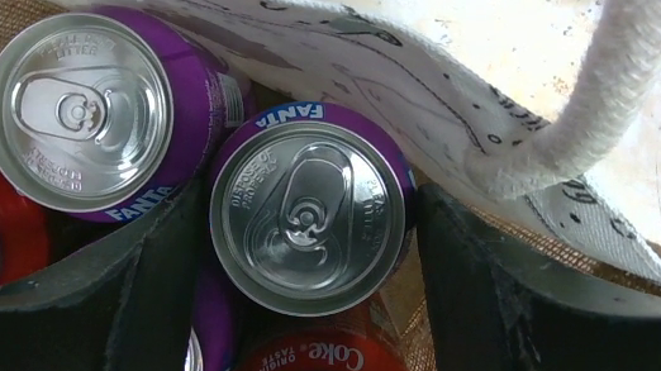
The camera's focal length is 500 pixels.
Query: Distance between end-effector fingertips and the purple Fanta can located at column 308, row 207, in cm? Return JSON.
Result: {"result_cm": 2.0}
